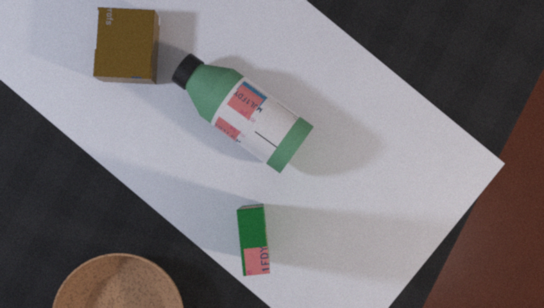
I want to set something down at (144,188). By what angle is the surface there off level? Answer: 0°.
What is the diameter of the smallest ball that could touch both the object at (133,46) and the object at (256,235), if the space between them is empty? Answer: 0.14 m.
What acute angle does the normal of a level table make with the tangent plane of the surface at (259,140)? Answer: 57°.
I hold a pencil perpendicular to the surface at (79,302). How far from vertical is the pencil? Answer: 32°.
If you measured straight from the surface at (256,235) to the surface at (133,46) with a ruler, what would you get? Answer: 0.21 m.
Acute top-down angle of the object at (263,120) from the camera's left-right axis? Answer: 36°.
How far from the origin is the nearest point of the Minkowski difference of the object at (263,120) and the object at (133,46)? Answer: 0.02 m.
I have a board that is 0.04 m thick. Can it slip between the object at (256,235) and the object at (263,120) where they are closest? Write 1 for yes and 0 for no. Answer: 0
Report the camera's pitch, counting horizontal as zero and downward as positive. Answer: 87°.
